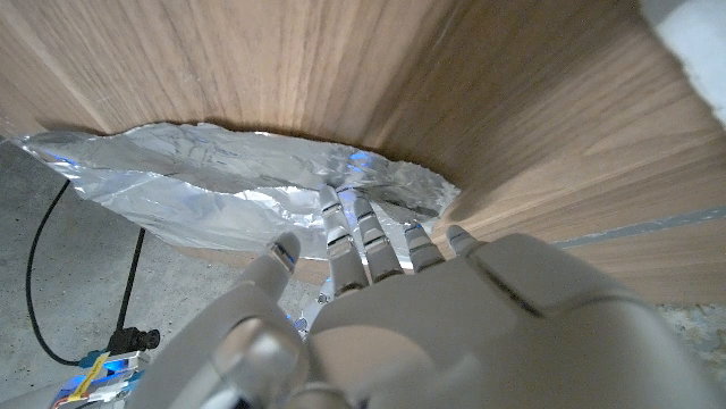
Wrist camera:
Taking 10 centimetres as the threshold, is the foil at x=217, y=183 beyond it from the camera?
Yep
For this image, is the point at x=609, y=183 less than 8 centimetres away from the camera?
Nope
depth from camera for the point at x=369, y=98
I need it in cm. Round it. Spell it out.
Twelve centimetres
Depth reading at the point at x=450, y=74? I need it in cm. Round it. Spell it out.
Ten centimetres
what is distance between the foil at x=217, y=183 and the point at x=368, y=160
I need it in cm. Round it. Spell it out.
Ten centimetres
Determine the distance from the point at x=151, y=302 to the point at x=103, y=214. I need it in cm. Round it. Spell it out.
Twenty-four centimetres
